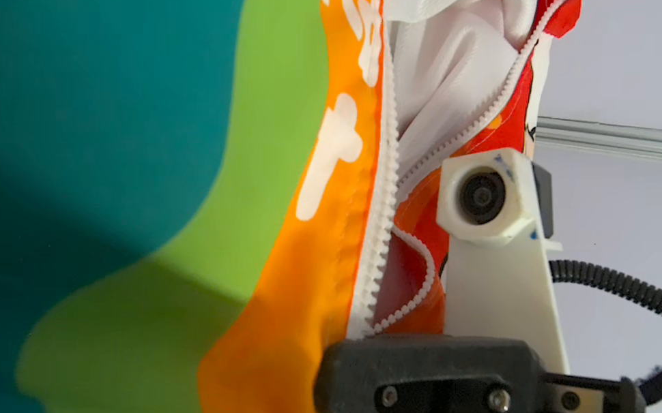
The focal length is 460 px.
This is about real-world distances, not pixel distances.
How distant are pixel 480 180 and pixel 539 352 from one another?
0.07 m

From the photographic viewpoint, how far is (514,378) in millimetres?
139

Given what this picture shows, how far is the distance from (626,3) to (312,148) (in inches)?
25.94

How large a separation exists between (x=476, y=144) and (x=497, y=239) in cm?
7.5

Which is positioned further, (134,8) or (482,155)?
(482,155)

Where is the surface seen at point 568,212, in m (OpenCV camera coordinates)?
(0.418, 0.012, 0.791)

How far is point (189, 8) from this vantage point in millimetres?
64

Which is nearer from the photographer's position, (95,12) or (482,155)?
(95,12)

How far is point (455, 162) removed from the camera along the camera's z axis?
0.19 metres

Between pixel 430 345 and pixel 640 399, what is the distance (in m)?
0.08

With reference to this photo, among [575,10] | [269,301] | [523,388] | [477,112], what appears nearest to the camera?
[269,301]

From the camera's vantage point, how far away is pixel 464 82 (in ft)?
0.71

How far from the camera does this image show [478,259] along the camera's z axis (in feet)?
0.62

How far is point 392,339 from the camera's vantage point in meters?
0.12

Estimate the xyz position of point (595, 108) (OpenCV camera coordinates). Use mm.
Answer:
(449, -153, 774)

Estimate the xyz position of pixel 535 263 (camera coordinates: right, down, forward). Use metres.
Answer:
(0.080, 0.021, 0.175)

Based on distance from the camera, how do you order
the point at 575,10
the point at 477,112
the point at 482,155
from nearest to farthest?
1. the point at 482,155
2. the point at 477,112
3. the point at 575,10

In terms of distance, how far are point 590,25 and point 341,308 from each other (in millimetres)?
678

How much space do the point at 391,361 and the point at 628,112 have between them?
82.2cm

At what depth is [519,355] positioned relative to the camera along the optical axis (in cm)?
14.2

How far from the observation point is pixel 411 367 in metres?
0.12

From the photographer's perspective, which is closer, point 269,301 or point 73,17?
point 73,17

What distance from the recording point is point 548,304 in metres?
0.17
